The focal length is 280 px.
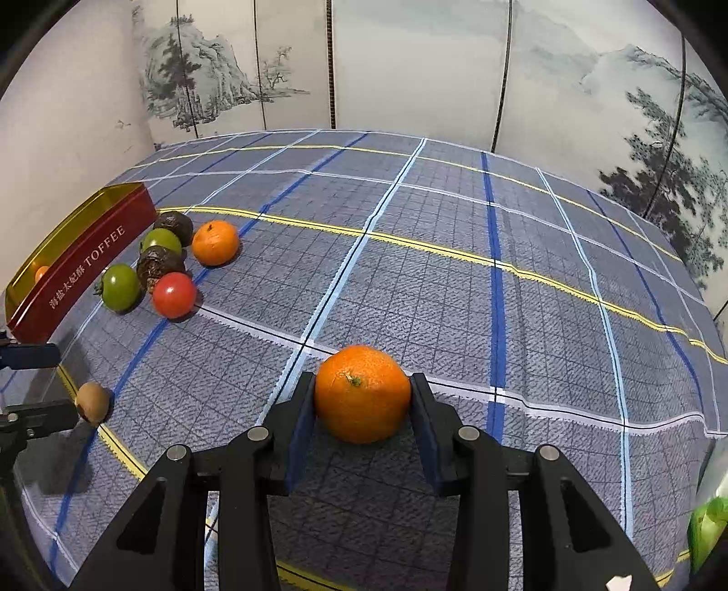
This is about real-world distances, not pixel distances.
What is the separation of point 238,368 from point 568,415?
0.602 feet

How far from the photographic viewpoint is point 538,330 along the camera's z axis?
153 mm

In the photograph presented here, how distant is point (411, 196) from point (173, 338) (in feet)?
0.794

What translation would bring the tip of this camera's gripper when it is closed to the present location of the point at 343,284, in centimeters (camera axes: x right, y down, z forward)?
(-1.2, -5.2, 5.0)

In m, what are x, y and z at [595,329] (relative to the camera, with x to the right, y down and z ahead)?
(0.172, 0.015, 0.151)

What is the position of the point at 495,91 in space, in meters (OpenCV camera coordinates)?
(0.354, -0.574, 0.508)

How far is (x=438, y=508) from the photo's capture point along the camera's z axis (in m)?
0.092

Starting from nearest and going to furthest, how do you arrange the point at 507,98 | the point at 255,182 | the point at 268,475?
the point at 268,475, the point at 255,182, the point at 507,98

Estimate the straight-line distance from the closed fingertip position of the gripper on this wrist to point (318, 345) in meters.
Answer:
0.035

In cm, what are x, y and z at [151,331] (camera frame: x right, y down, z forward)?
(-14.5, 1.6, 15.3)

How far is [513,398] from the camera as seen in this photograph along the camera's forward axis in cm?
12.4

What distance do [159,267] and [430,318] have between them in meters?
0.182

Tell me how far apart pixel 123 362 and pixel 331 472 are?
0.155 meters

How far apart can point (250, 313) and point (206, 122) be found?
1.507 metres

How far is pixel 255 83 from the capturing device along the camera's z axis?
851 mm

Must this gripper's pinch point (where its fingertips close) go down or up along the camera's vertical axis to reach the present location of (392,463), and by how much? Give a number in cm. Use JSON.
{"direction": "down", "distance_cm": 3.1}

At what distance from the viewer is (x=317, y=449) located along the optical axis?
4.42 inches

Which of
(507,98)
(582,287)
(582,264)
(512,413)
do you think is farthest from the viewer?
(507,98)

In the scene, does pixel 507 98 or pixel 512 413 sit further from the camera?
pixel 507 98

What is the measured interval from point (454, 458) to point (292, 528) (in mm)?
76

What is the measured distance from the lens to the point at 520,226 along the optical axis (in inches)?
9.22

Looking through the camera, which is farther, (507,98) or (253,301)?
(507,98)

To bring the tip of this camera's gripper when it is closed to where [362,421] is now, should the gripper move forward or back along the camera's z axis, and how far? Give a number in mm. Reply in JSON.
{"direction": "back", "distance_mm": 32}

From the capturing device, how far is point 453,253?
200 mm

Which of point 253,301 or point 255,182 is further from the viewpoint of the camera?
point 255,182

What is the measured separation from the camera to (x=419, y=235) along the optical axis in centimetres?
21.6

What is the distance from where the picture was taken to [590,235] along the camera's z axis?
237 millimetres
